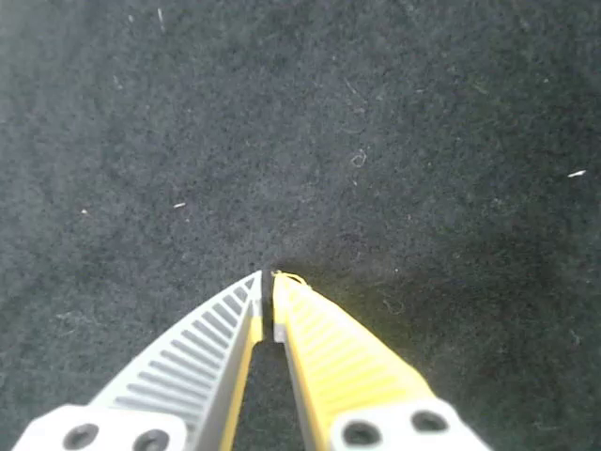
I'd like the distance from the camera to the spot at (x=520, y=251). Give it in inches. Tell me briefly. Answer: From where the picture was taken, the spot at (x=520, y=251) is about 5.2 in away.
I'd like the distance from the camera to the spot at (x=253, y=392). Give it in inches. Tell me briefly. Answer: From where the picture was taken, the spot at (x=253, y=392) is about 5.3 in away.
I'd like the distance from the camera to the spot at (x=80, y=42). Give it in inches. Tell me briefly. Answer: From where the picture was taken, the spot at (x=80, y=42) is about 4.7 in away.
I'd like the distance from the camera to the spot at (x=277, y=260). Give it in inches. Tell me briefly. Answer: From where the picture was taken, the spot at (x=277, y=260) is about 5.1 in away.
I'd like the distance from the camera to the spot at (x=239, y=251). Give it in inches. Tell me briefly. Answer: From where the picture was taken, the spot at (x=239, y=251) is about 5.1 in away.
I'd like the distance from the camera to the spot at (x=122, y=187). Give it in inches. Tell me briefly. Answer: From where the picture was taken, the spot at (x=122, y=187) is about 4.9 in away.
